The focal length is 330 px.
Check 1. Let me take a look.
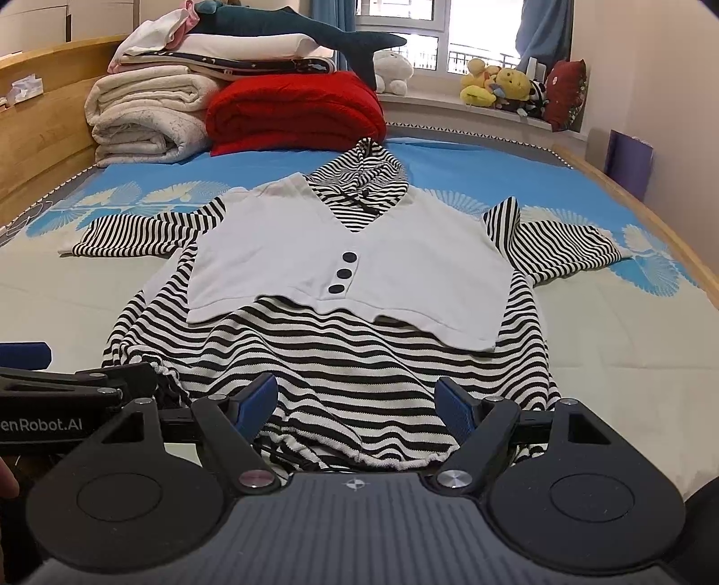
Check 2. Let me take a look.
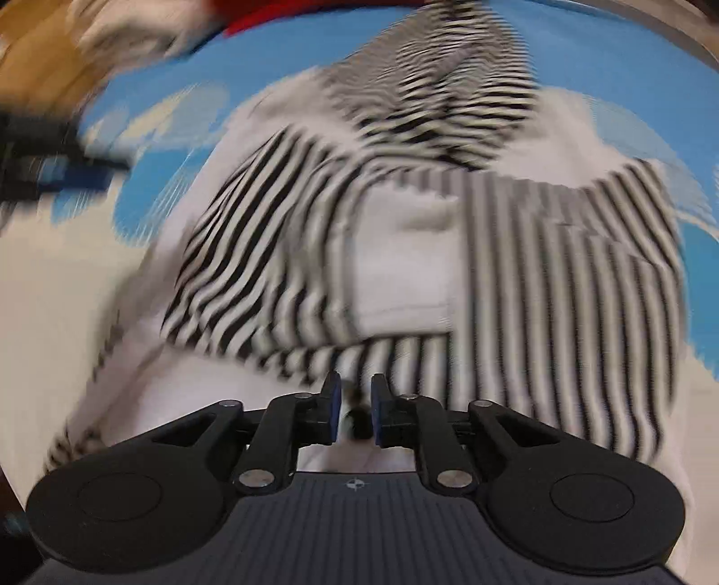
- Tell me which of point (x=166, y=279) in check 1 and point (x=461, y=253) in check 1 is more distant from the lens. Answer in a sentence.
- Ranking point (x=166, y=279) in check 1 and point (x=461, y=253) in check 1 by depth, the farther comes out as point (x=461, y=253) in check 1.
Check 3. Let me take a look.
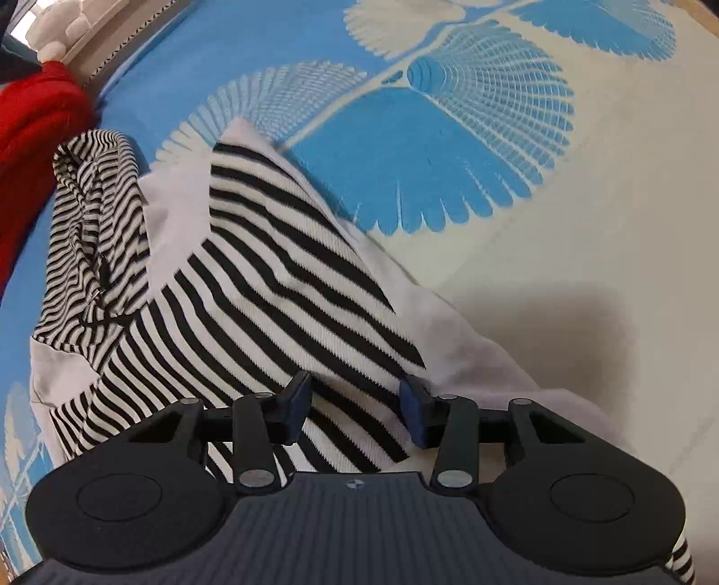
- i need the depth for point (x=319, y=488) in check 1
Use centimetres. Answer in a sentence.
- By my estimate, point (x=319, y=488) in check 1 is 5.5 cm from the camera.
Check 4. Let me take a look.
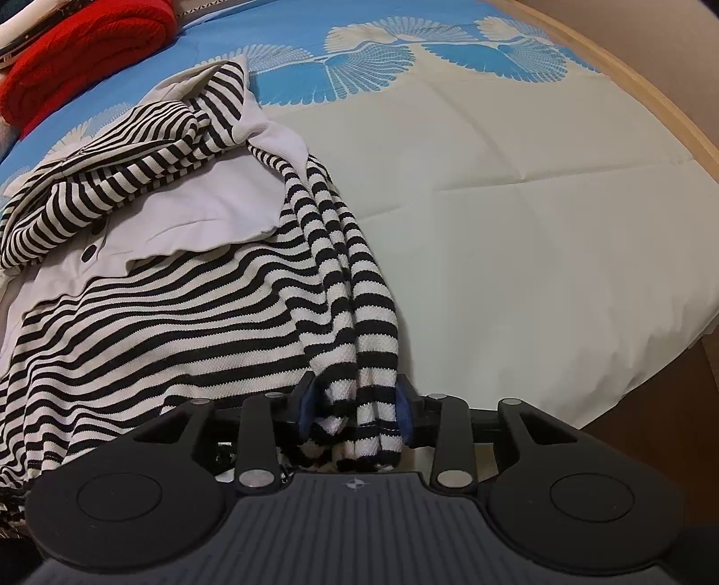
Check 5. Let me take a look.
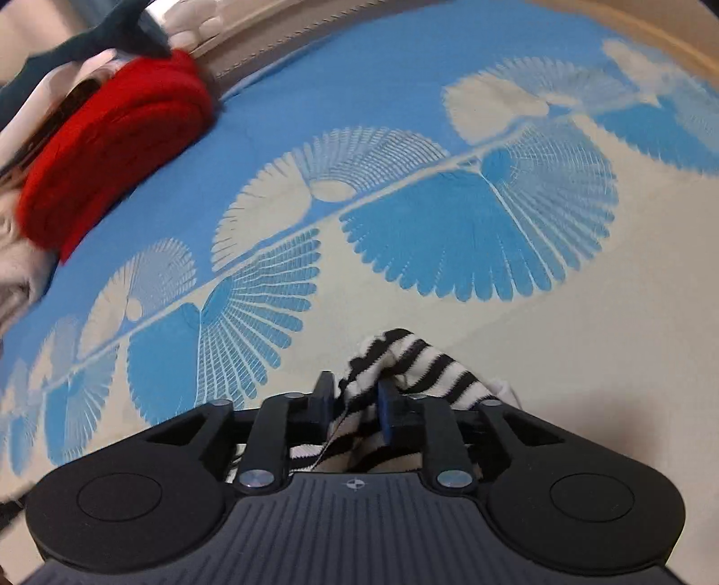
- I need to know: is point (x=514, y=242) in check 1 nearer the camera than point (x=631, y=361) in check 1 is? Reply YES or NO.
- NO
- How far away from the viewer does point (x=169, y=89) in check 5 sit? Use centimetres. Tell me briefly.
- Point (x=169, y=89) in check 5 is at a depth of 50.3 cm.
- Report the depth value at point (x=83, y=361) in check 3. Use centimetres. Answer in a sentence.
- In camera coordinates, point (x=83, y=361) in check 3 has a depth of 26.3 cm.
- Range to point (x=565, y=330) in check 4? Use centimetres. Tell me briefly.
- The depth of point (x=565, y=330) in check 4 is 20.1 cm.
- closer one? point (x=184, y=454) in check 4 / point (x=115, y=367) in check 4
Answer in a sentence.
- Weighing point (x=184, y=454) in check 4 against point (x=115, y=367) in check 4 for camera distance, the nearer is point (x=184, y=454) in check 4.
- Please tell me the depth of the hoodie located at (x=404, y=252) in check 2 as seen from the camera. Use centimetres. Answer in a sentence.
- The camera is separated from the hoodie located at (x=404, y=252) in check 2 by 22.6 cm.
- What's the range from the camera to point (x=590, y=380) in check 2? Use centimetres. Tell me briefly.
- Point (x=590, y=380) in check 2 sits 16.6 cm from the camera.
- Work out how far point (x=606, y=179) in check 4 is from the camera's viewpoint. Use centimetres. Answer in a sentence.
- The range from the camera to point (x=606, y=179) in check 4 is 26.7 cm.
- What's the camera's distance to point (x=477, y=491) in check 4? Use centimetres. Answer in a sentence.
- The distance between the lens and point (x=477, y=491) in check 4 is 5.5 cm.
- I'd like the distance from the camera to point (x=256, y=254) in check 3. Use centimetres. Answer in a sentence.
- Measured from the camera, point (x=256, y=254) in check 3 is 20.7 cm away.
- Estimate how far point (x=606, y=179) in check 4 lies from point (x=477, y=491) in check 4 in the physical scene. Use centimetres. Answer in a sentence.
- From point (x=477, y=491) in check 4 to point (x=606, y=179) in check 4 it is 36.3 cm.
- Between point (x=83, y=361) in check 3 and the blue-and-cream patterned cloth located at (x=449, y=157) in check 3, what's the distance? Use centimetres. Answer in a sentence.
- As the crow flies, point (x=83, y=361) in check 3 to the blue-and-cream patterned cloth located at (x=449, y=157) in check 3 is 38.3 cm.
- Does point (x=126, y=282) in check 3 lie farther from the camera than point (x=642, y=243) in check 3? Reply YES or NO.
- YES
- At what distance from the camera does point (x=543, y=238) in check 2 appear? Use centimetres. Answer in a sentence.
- Looking through the camera, point (x=543, y=238) in check 2 is about 20.7 cm away.
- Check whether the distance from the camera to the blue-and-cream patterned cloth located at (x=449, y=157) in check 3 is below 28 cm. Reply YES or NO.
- YES
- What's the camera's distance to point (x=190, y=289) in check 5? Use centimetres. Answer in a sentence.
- The estimated depth of point (x=190, y=289) in check 5 from the camera is 34.1 cm.
